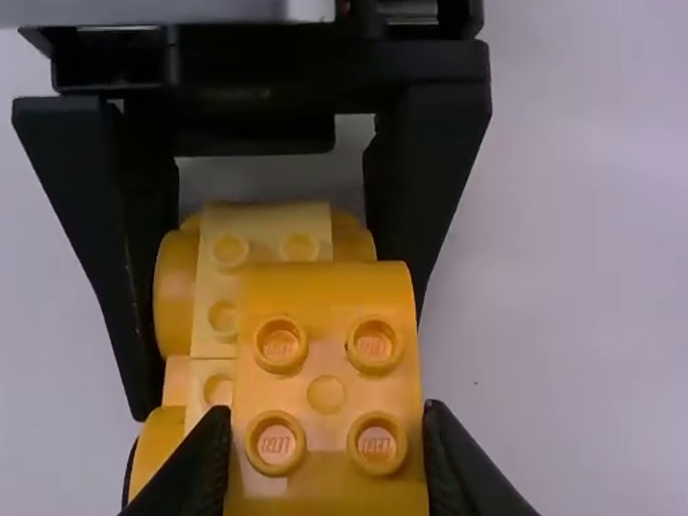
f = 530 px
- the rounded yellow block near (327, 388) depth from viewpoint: 9 centimetres.
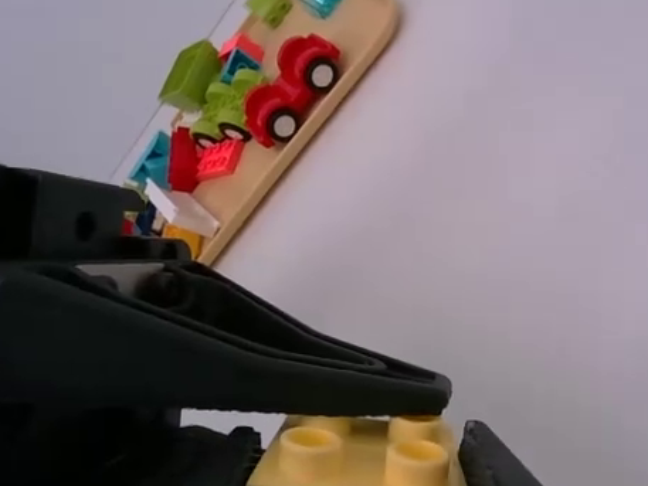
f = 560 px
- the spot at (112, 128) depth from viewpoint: 75 centimetres.
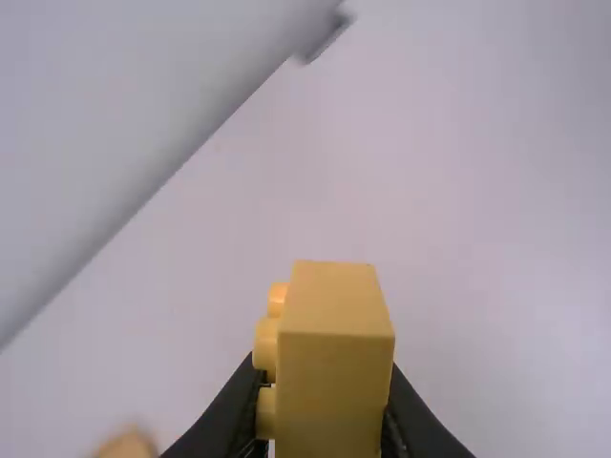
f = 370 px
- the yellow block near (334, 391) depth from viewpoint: 6 centimetres.
